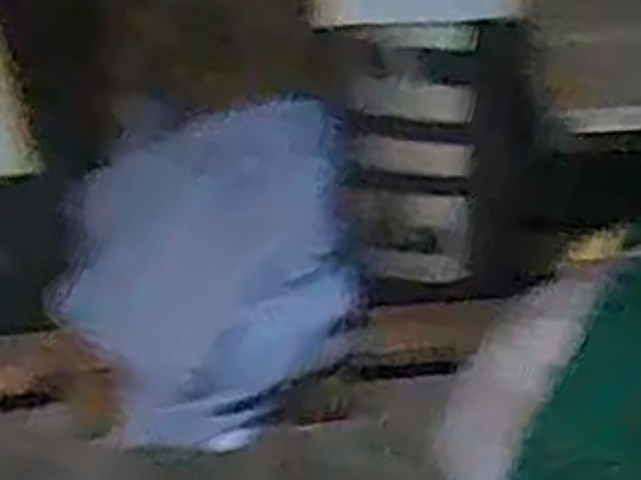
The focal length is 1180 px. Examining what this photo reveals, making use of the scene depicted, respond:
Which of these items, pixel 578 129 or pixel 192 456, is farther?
pixel 192 456

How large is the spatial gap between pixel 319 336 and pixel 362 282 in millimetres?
105

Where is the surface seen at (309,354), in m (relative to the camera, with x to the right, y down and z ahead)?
(-0.015, 0.172, 1.779)

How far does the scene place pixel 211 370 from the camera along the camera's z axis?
1782mm

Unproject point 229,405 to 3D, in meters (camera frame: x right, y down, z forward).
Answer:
(-0.134, 0.248, 1.791)

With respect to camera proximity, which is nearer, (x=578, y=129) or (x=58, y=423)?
(x=578, y=129)

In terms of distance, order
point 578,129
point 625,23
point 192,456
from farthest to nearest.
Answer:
point 192,456 > point 625,23 > point 578,129

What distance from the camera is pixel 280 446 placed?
5.859 ft

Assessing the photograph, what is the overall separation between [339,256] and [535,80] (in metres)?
0.415

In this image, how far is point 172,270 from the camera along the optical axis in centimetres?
174.4

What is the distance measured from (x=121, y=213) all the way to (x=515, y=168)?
55.9 centimetres

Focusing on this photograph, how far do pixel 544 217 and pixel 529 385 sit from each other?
0.291 metres

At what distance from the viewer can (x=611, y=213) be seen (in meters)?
1.690

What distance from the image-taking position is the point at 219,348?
178.1 centimetres

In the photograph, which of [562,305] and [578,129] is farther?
[562,305]

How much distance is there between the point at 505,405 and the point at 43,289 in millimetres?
683

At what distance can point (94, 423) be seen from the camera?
5.760 ft

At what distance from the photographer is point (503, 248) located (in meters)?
1.725

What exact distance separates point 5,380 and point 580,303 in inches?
32.80

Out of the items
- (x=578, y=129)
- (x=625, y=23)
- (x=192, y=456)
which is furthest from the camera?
(x=192, y=456)

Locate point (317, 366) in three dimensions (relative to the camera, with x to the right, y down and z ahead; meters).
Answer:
(-0.003, 0.191, 1.782)

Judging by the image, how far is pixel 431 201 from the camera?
5.454 feet

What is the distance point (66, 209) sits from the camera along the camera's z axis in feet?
5.558
